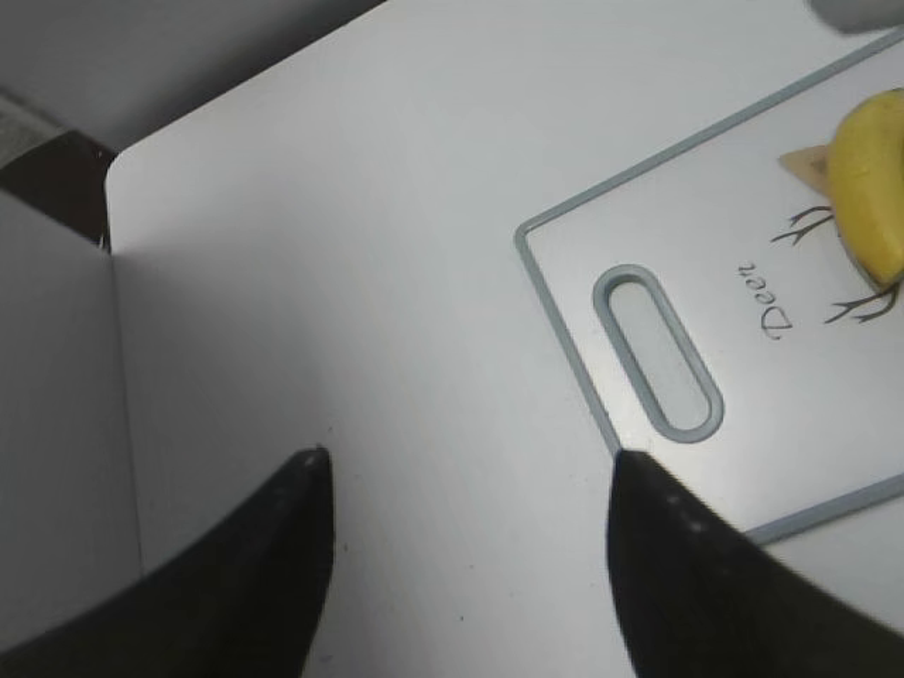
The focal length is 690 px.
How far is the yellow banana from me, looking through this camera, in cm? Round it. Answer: The yellow banana sits about 34 cm away.
